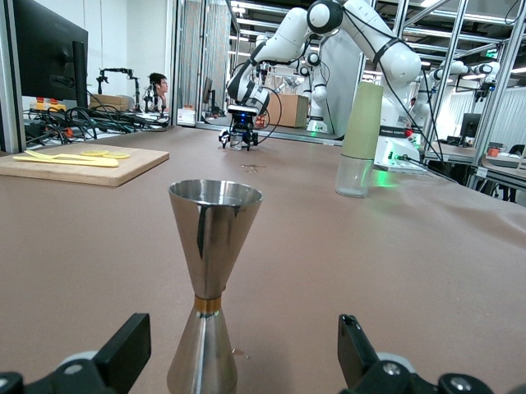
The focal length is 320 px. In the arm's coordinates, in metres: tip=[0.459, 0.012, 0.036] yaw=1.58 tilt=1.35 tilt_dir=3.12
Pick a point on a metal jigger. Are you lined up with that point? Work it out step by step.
Metal jigger: pixel (214, 211)
Going straight down, the gripper lands: below the picture
Gap right in the picture ≈ -0.018 m
Gap up in the picture ≈ -0.005 m, ignoring height (the point only appears above the landing spot because of the viewpoint)
Picture right, in the arm's axes = (cos(yaw), sin(yaw)) = (cos(1.58), sin(1.58)) = (-0.009, 1.000)
Picture up, in the arm's axes = (-sin(yaw), cos(yaw)) = (-1.000, -0.009)
Move = gap right · picture right + gap up · picture up = -0.018 · (-0.009, 1.000) + (-0.005) · (-1.000, -0.009) = (0.005, -0.018) m
Goal = tip + move = (0.459, 0.012) + (0.005, -0.018) = (0.464, -0.006) m
Length of the move = √(0.005² + (-0.018)²) = 0.019 m
Lined up (within 0.02 m)? 0.019 < 0.02, so yes
